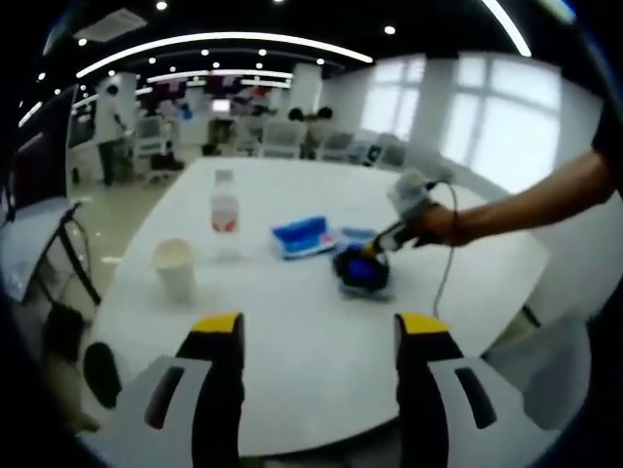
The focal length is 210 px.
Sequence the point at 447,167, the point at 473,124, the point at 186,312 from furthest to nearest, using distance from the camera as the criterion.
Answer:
the point at 447,167 → the point at 473,124 → the point at 186,312

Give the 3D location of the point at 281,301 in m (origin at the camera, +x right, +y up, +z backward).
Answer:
(-0.060, -0.117, -0.320)

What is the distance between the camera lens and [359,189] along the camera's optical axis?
0.876 meters

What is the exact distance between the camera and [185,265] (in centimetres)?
24.5

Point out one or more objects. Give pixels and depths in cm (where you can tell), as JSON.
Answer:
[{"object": "blue tissue pack", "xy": [302, 236], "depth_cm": 45.3}, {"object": "black cable coil", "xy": [362, 271]}, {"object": "clear water bottle", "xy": [225, 213]}, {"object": "paper cup", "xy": [175, 265], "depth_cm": 23.0}, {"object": "round white table", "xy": [292, 361], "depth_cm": 23.4}]

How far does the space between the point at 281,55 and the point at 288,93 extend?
47.37 inches

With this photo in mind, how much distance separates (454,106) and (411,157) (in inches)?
66.42

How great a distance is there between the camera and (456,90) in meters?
1.926

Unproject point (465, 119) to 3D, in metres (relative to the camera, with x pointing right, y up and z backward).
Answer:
(1.935, 1.450, -1.925)

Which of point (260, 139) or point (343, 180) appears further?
point (260, 139)

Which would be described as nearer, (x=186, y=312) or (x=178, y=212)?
(x=186, y=312)

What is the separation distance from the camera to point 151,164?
2.201m

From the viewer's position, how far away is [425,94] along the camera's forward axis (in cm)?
247.3

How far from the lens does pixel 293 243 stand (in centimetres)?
44.1

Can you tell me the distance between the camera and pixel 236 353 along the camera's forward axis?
0.246 ft

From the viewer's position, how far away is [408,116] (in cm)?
295.2

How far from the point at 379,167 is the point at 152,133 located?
2937mm

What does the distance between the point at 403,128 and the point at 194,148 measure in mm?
4338
